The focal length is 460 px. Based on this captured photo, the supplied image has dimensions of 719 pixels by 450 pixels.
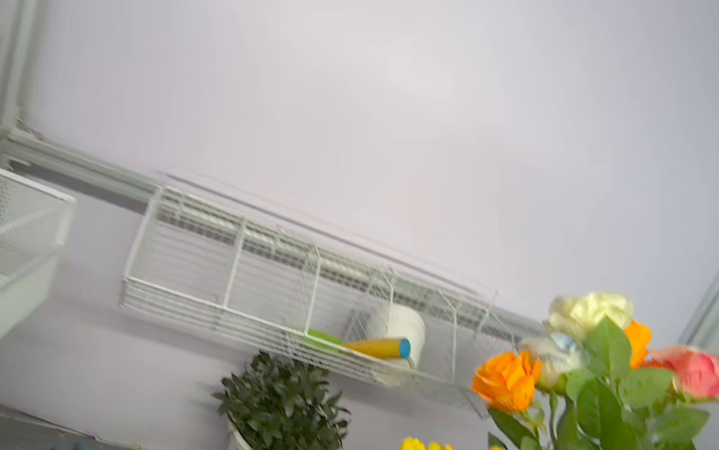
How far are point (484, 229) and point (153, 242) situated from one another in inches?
20.92

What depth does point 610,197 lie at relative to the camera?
853mm

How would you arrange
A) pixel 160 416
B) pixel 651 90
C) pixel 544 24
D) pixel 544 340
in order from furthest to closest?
pixel 651 90, pixel 544 24, pixel 160 416, pixel 544 340

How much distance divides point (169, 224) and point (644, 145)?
0.78m

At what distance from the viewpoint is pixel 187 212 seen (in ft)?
2.16

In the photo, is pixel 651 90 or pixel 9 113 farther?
pixel 651 90

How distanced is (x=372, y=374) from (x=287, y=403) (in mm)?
128

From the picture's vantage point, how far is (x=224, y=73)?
66.0 cm

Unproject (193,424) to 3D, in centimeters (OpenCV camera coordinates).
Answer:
(-27.9, 31.4, 71.6)

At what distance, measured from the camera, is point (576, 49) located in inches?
31.07

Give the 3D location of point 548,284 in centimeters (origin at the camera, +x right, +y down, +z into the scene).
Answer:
(32.7, 10.4, 85.2)

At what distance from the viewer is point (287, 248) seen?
69.2 centimetres

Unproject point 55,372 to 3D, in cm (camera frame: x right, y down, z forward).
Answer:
(-47.0, 21.2, 64.5)

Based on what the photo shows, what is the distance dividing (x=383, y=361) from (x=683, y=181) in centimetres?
63.8

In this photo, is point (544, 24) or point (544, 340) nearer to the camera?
point (544, 340)

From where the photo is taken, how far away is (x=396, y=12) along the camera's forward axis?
70.8 centimetres

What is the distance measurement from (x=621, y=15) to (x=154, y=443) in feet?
3.19

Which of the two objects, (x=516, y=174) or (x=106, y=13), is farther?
(x=516, y=174)

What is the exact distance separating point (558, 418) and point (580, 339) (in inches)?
3.28

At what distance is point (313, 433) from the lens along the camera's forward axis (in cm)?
61.1

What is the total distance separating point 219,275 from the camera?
693mm

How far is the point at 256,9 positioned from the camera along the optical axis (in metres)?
0.66

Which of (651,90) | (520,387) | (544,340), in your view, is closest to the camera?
(520,387)
